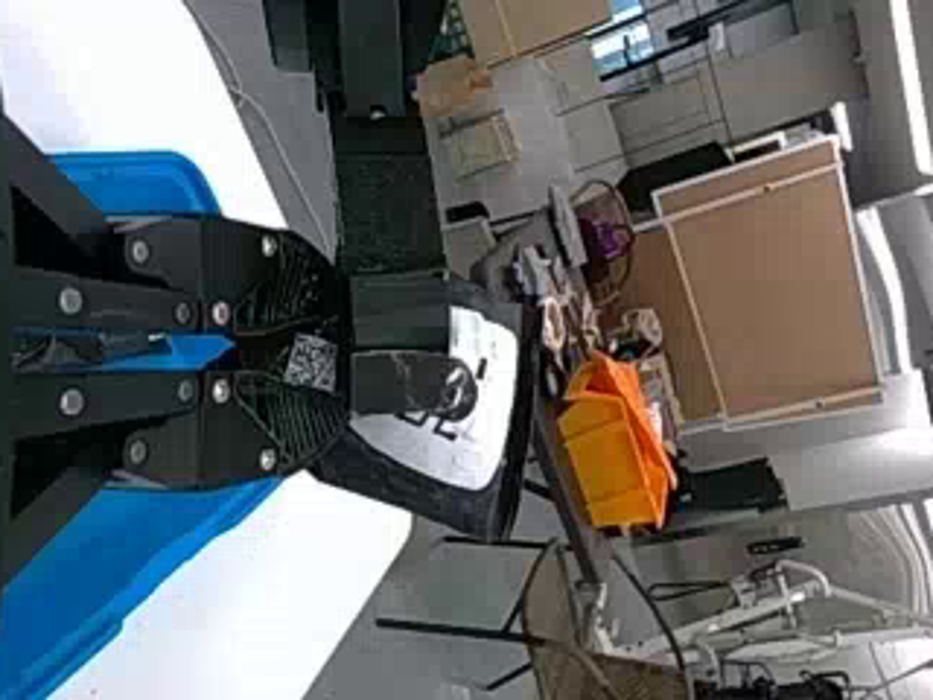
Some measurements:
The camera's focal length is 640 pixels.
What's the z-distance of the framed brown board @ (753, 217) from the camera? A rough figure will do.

311 cm

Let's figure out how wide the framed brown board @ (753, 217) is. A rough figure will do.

82 cm

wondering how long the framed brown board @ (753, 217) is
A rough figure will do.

132 cm

